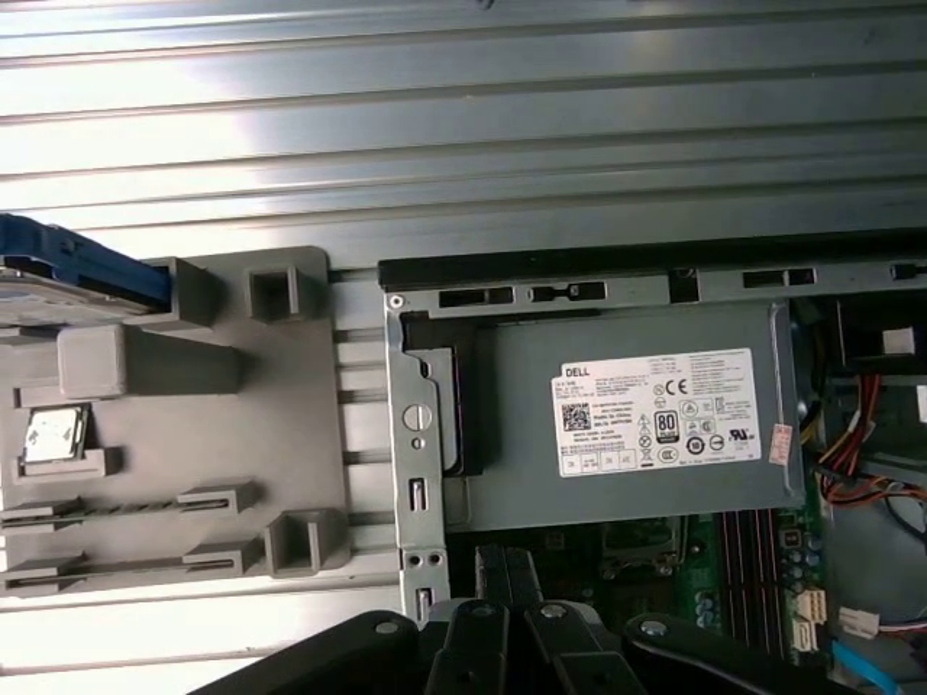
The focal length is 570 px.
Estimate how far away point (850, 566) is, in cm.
36.4
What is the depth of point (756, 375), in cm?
21.7
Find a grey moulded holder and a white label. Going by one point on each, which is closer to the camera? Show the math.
Grey moulded holder: at (277, 420), depth: about 36.5 cm
White label: at (638, 420), depth: about 21.6 cm
Comparison: 21.6 < 36.5
Closer to the camera: white label
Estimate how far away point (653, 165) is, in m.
0.380
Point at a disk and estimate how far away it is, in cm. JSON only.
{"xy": [73, 277], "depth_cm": 25.0}
